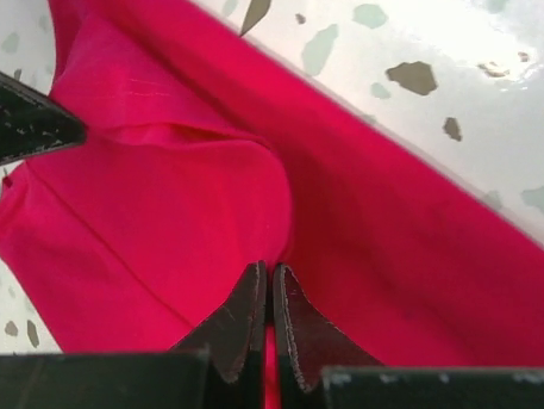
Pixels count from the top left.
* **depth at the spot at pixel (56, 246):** 29.2 cm.
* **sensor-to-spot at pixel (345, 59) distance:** 18.3 cm.
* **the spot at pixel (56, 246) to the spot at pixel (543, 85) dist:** 27.1 cm.
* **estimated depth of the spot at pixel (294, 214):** 19.5 cm.
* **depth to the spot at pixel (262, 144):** 17.8 cm.
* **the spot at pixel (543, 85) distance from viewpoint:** 14.4 cm.
